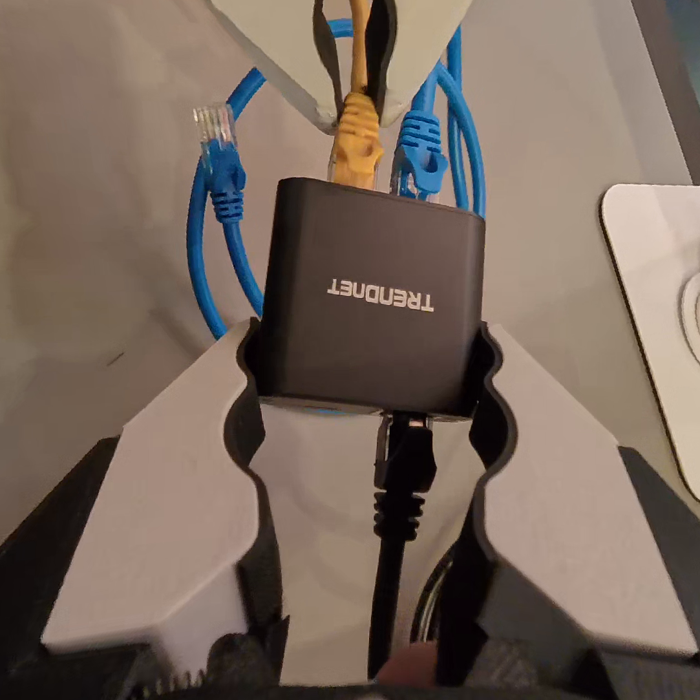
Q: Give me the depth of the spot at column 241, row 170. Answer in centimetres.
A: 18 cm
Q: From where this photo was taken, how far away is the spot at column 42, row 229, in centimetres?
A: 21 cm
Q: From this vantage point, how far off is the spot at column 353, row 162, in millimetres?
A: 129 mm
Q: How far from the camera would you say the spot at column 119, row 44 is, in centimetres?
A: 24 cm
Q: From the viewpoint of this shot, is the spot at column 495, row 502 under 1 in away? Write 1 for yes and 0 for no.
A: 0
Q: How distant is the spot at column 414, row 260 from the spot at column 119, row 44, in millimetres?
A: 206 mm
